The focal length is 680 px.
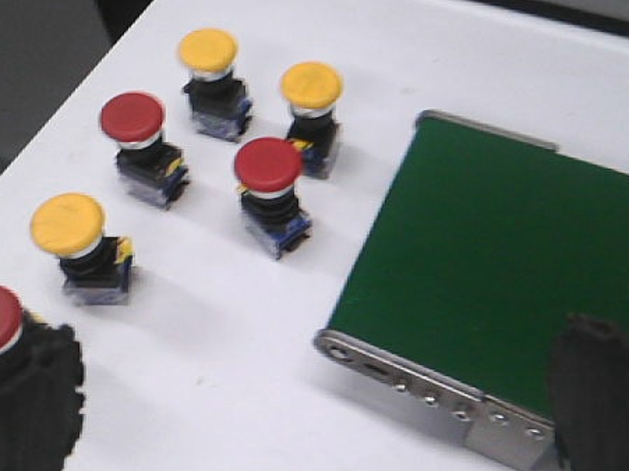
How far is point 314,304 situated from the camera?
1.339 ft

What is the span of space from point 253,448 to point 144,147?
181 millimetres

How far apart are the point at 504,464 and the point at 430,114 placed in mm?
193

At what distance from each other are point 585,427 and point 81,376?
0.07m

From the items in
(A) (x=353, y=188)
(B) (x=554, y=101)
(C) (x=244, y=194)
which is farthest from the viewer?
(B) (x=554, y=101)

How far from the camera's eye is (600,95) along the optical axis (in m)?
0.49

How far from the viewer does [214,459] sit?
14.26 inches

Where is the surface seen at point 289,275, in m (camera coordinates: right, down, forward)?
(-0.015, 0.024, 0.419)

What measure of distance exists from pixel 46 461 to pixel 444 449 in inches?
11.80

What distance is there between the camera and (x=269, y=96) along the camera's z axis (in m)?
0.50

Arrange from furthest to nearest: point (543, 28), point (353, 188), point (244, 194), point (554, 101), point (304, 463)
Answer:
1. point (543, 28)
2. point (554, 101)
3. point (353, 188)
4. point (244, 194)
5. point (304, 463)

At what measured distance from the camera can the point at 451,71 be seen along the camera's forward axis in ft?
1.66

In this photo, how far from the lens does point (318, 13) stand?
0.55m

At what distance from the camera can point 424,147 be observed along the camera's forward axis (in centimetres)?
38.3

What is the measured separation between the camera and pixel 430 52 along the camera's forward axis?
51.9 centimetres

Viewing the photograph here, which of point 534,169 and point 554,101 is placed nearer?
point 534,169

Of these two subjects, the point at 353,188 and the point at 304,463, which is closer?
the point at 304,463

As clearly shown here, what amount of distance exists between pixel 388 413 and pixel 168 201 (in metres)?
0.19

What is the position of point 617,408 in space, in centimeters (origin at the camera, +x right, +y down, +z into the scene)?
(3.9, 2.2, 9.0)

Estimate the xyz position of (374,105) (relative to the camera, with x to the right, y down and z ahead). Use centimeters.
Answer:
(4.3, -9.4, 49.1)

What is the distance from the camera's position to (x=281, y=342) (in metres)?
0.40

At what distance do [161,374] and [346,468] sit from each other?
0.12m

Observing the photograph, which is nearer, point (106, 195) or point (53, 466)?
point (53, 466)
